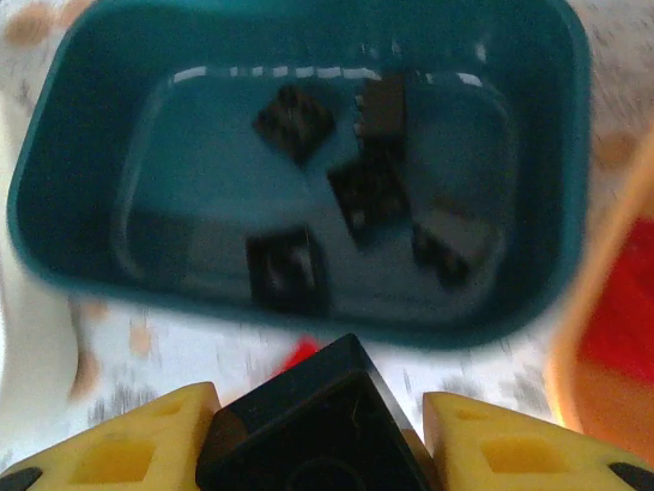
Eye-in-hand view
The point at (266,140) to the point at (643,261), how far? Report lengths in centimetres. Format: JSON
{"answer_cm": 18.9}
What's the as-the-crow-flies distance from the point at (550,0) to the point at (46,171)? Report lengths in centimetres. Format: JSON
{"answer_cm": 23.8}
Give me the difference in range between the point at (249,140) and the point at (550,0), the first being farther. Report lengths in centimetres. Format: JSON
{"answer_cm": 8.4}
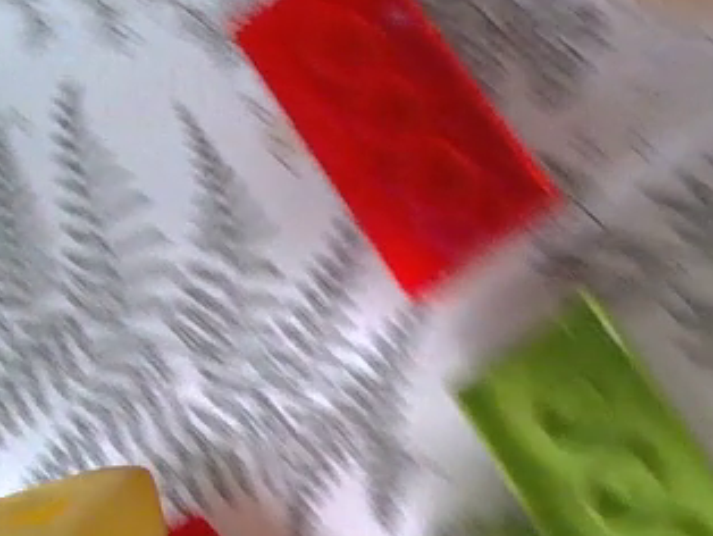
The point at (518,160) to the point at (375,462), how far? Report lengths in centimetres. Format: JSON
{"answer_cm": 6.9}
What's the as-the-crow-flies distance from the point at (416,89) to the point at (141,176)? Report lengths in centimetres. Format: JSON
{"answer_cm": 7.3}
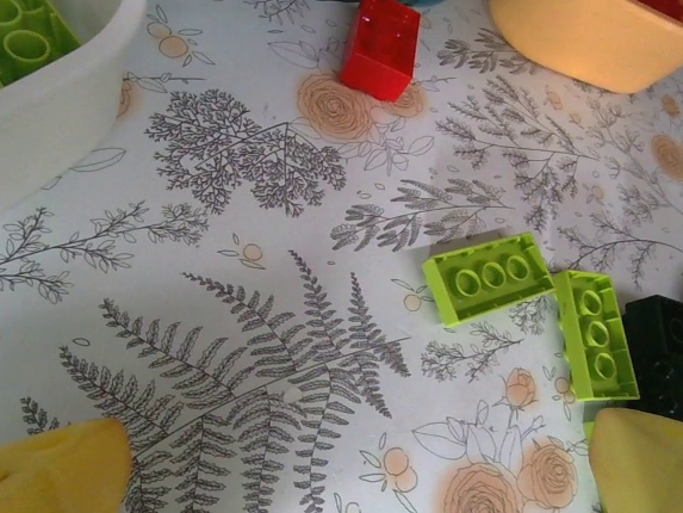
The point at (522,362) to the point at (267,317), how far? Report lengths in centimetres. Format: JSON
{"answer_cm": 12.3}
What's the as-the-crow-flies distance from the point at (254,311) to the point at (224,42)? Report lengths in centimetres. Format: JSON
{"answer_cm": 13.1}
